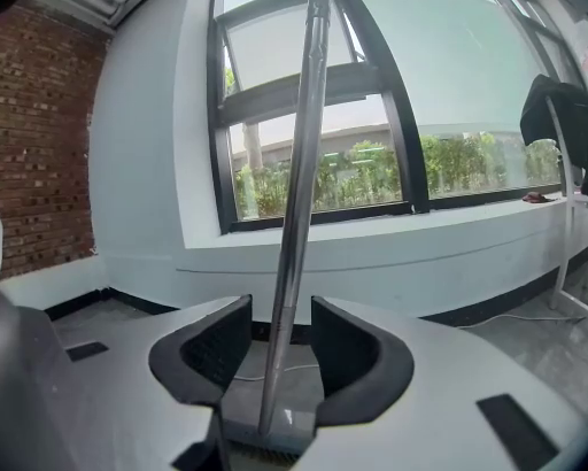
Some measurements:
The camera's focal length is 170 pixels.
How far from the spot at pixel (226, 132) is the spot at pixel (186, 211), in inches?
20.3 in
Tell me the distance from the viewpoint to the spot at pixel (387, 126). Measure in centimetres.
66.2 cm
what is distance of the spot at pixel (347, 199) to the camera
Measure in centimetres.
78.5 cm
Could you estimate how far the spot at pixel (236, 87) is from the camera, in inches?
31.6 in
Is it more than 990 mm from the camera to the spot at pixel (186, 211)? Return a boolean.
false
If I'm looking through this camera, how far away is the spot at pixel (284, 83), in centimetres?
62.4 cm
